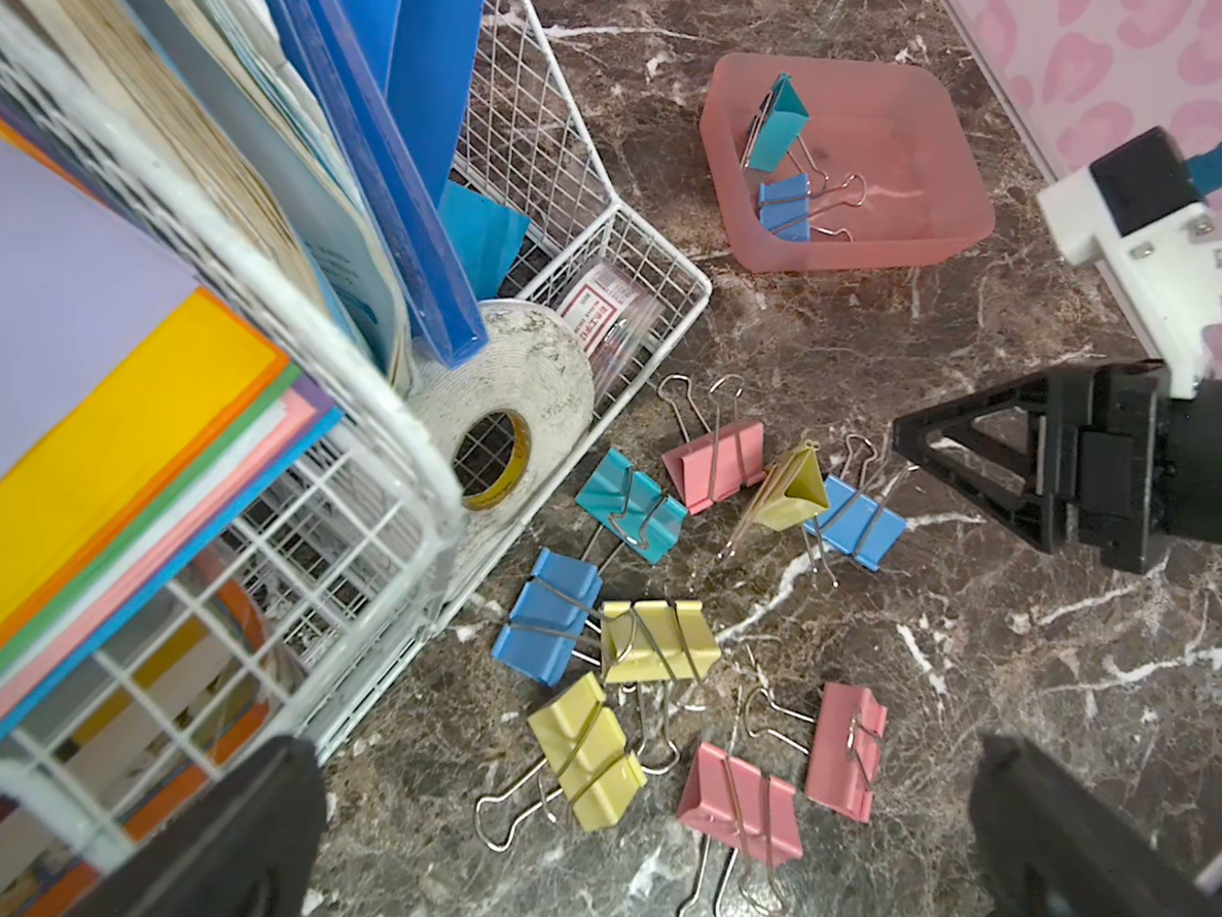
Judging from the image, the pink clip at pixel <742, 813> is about 6 centimetres long.
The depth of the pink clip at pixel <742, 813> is 30 centimetres.
